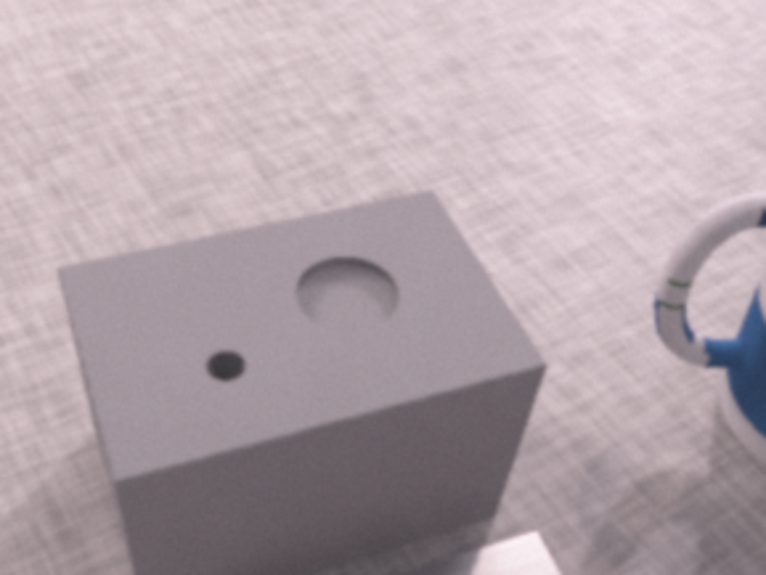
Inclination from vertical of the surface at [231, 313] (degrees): 90 deg
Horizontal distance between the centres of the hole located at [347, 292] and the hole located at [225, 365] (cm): 4.0 centimetres
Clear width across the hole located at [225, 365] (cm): 1.0 centimetres
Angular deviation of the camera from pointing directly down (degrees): 44 deg
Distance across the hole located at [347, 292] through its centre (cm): 2.8 centimetres
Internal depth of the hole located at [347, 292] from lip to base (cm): 0.3 centimetres
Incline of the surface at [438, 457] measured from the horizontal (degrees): 90 deg
